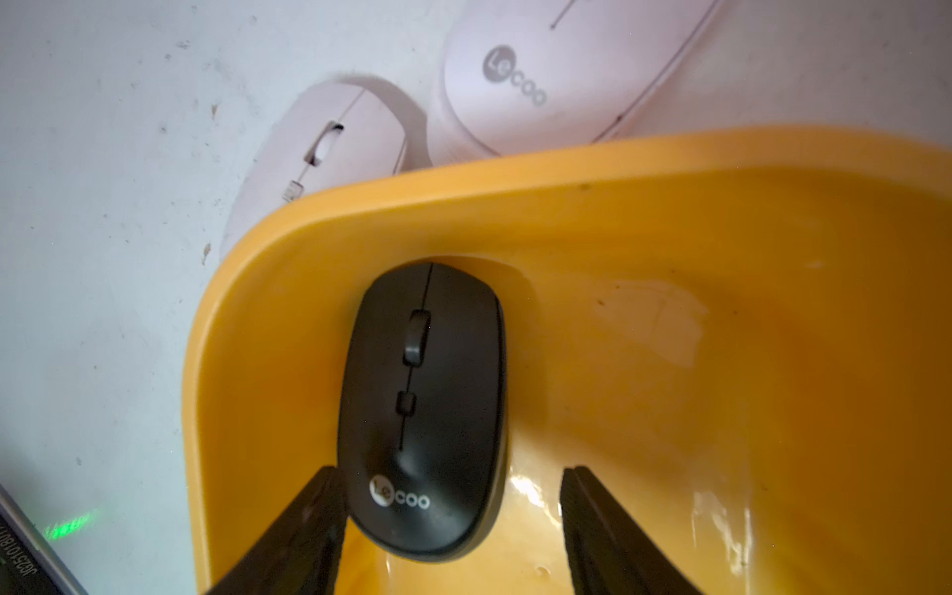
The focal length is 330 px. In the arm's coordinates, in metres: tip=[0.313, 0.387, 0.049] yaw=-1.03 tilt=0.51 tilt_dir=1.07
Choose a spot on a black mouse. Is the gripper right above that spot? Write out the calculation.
Black mouse: pixel (421, 402)
Going straight down, the gripper lands at: (469, 472)
Error right in the image ≈ -0.017 m
Error up in the image ≈ 0.018 m
Image right, in the arm's axes = (cos(yaw), sin(yaw)) = (cos(-1.03), sin(-1.03)) = (0.515, -0.857)
Image up, in the arm's axes = (-sin(yaw), cos(yaw)) = (0.857, 0.515)
Move = error right × image right + error up × image up = -0.017 × (0.515, -0.857) + 0.018 × (0.857, 0.515) = (0.007, 0.024) m
Target = tip + move = (0.313, 0.387) + (0.007, 0.024) = (0.320, 0.411) m
Distance to move = √(0.007² + 0.024²) = 0.025 m
Lined up (within 0.02 m)? 0.025 ≥ 0.02, so no
